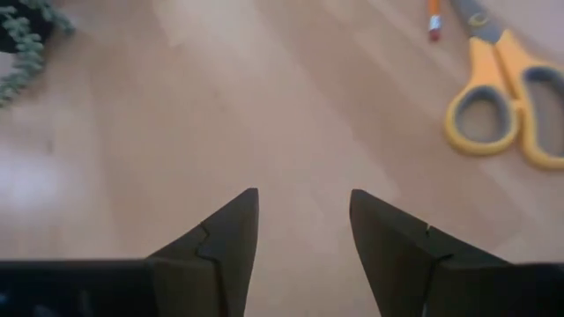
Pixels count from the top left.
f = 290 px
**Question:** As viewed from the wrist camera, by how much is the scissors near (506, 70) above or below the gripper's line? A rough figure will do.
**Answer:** up 4 cm

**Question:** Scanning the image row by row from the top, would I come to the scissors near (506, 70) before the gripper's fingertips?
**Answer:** yes

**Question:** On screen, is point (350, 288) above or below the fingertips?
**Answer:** below

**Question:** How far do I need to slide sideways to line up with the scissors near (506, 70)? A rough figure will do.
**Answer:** right 13 cm

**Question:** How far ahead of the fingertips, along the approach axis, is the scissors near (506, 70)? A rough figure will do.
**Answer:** 10 cm

